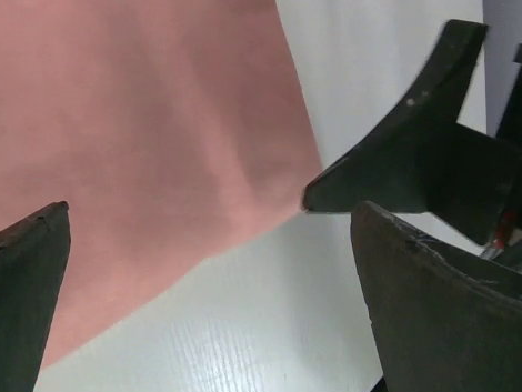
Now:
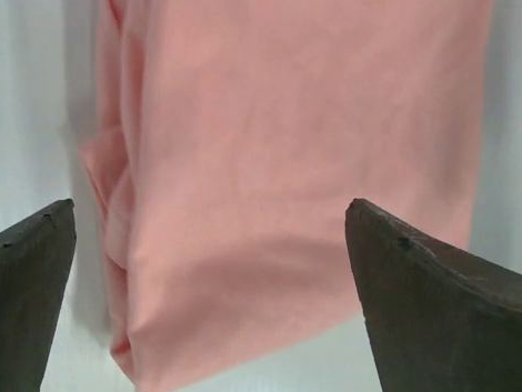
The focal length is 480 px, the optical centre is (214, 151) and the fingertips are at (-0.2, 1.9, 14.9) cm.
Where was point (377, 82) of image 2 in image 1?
[147, 16]
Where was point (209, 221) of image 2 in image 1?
out of view
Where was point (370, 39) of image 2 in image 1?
out of view
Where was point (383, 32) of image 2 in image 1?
out of view
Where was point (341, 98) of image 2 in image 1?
[101, 40]
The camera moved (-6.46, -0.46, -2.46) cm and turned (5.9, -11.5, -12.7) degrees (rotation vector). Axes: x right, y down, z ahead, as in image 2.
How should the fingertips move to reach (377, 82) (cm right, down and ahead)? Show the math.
Same point in image 1: (147, 16)
Lens distortion: small
With the camera's turn undone = (147, 16) rotated by (-5.9, 11.5, 12.7) degrees = (269, 67)
Disparity in x = 269 - 377 = -108 px
Pixels from centre = 269 - 214 = 55 px
Depth = (focal length * move right - pixels from centre * move ahead) / disparity = (480 * (-6.46) - 55 * (-2.46)) / (-108) = (-3100.8 - (-135.3)) / (-108) = -2965.5 / (-108) = 27.5 cm
Right of the camera = (x - centre x) * depth / focal length = (377 - 214) * 27.5 / 480 = 9.3 cm
Down from the camera = (y - centre y) * depth / focal length = (82 - 151) * 27.5 / 480 = -4.0 cm
Offset = (right, down, depth) - fingertips = (9.3, -4.0, 27.5) - (-0.2, 1.9, 14.9) = (9.5, -5.9, 12.6) cm
Between the fingers? no
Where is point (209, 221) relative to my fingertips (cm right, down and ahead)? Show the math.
Same point in image 1: out of view, so can't triangulate
Depth by eye: about 21.8 cm
Right of the camera = (x - centre x) * depth / focal length = (209 - 214) * 21.8 / 480 = -0.2 cm
Down from the camera = (y - centre y) * depth / focal length = (221 - 151) * 21.8 / 480 = 3.2 cm
Offset = (right, down, depth) - fingertips = (-0.2, 3.2, 21.8) - (-0.2, 1.9, 14.9) = (0.0, 1.3, 6.9) cm
Between the fingers? no
